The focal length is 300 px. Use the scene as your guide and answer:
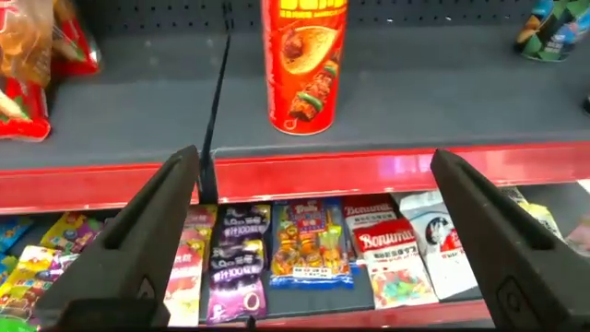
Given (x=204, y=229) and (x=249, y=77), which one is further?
(x=204, y=229)

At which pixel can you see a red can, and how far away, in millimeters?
[304, 64], 234 millimeters

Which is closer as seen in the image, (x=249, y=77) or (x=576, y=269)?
(x=576, y=269)

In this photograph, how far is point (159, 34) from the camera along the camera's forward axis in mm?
458

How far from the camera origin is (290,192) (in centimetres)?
27.1

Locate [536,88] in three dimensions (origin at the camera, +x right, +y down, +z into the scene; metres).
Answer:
(0.277, -0.096, 0.347)

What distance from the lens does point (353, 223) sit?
2.179ft

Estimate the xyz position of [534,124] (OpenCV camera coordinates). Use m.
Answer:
(0.234, -0.047, 0.296)

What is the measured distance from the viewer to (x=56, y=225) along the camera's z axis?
0.665 metres

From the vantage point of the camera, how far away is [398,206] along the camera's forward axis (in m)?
0.673

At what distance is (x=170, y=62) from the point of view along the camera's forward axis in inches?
15.52

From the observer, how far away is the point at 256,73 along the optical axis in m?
0.372

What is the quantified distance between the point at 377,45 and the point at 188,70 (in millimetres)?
262

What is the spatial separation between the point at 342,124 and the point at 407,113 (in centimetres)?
7.1

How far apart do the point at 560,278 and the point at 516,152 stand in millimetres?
254

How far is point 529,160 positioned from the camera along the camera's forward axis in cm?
28.3

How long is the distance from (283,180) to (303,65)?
0.321ft

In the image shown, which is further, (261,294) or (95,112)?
(261,294)
